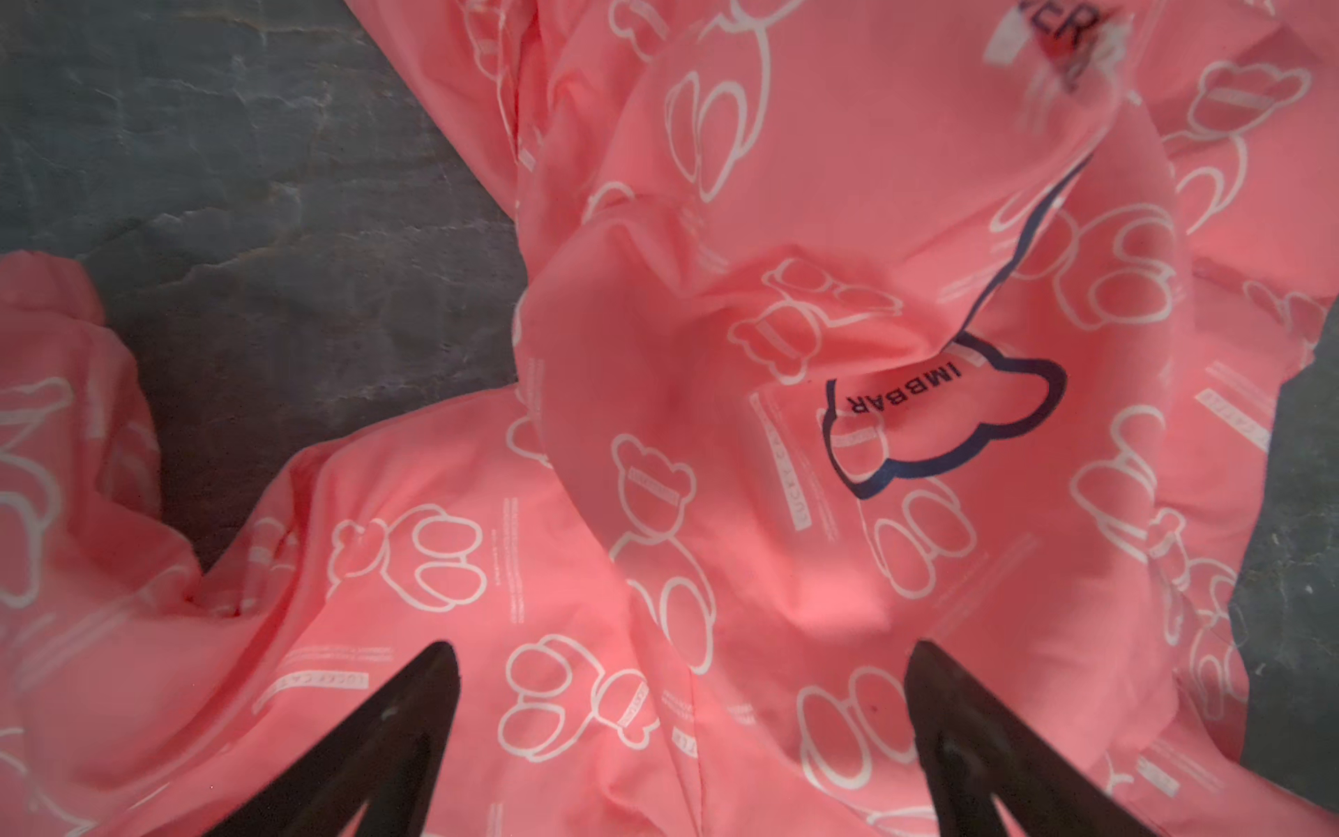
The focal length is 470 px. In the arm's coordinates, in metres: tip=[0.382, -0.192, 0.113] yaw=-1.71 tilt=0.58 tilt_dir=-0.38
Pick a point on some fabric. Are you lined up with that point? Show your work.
Fabric: at (932, 257)
Going straight down, the gripper lands at: (650, 601)
Offset right in the picture ~ 0.057 m
Offset up in the picture ~ 0.082 m
Picture right, in the arm's axes = (cos(yaw), sin(yaw)) = (cos(-1.71), sin(-1.71)) = (-0.139, -0.990)
Picture up, in the arm's axes = (-sin(yaw), cos(yaw)) = (0.990, -0.139)
Move = offset right * picture right + offset up * picture up = 0.057 * (-0.139, -0.990) + 0.082 * (0.990, -0.139) = (0.073, -0.068) m
New position = tip + move = (0.382, -0.192) + (0.073, -0.068) = (0.455, -0.260) m
Distance to move = sqrt(0.073**2 + (-0.068)**2) = 0.100 m
Lined up (within 0.02 m)? 0.100 >= 0.02, so no
